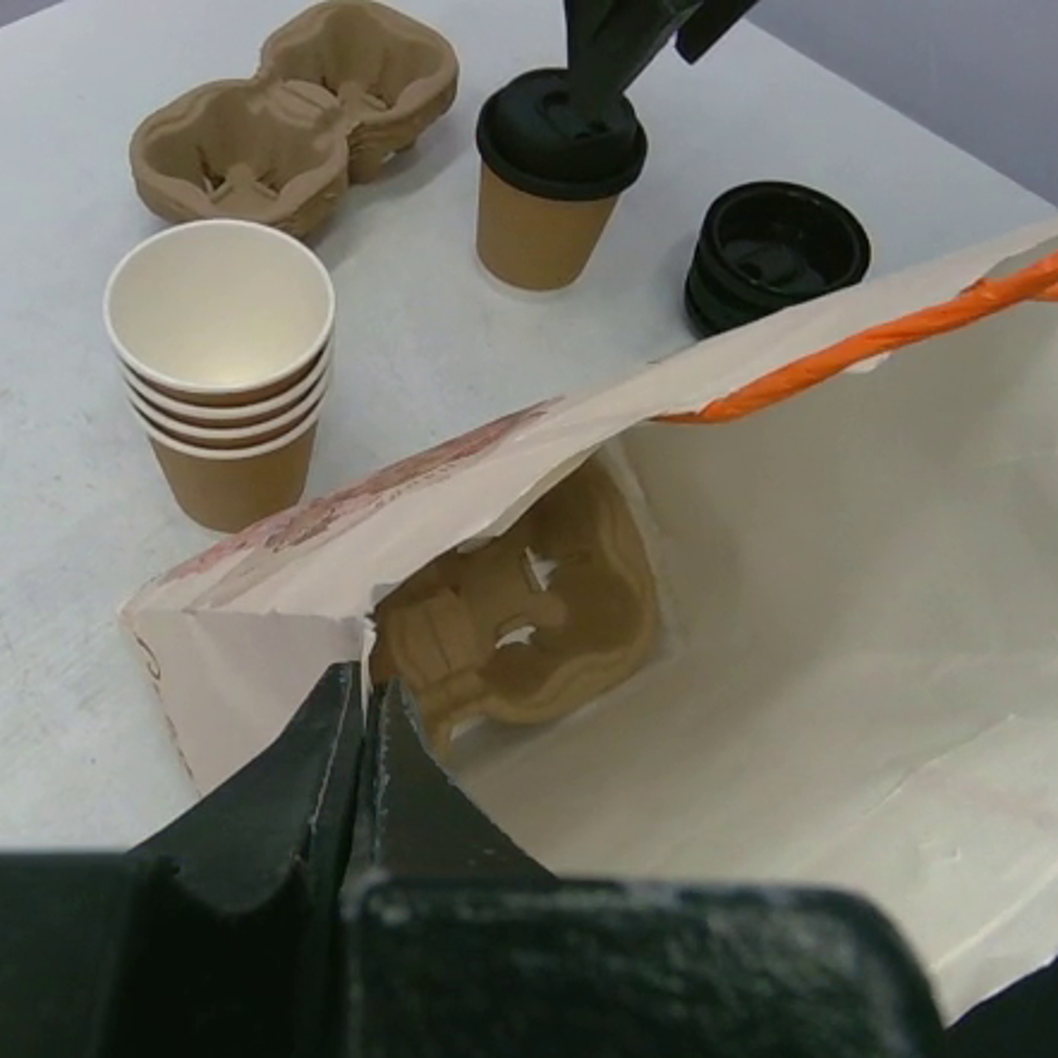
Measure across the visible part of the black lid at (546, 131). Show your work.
Real span ≈ 8.5 cm
Endpoints: (484, 103), (636, 173)
Span in the image = √((636 - 484)² + (173 - 103)²) = 167 px
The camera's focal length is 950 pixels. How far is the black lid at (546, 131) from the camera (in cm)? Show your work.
Distance from the camera = focal length · real span / span in the image = 950 · 8.5 / 167 = 48.4 cm
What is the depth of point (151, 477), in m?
0.47
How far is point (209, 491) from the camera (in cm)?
41.1
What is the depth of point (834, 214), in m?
0.51
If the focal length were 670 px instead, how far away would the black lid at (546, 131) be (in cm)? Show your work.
Distance from the camera = focal length · real span / span in the image = 670 · 8.5 / 167 = 34.1 cm
